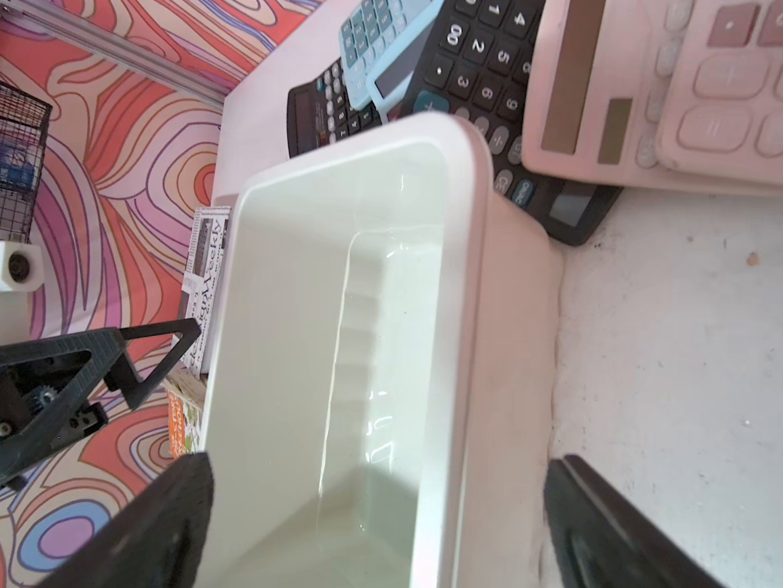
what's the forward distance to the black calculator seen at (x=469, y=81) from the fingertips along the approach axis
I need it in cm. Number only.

20.9

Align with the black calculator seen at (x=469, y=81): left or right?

right

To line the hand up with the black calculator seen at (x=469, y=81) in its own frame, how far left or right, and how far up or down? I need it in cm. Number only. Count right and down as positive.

5.2, -7.6

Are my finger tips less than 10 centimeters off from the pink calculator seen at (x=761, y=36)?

No.

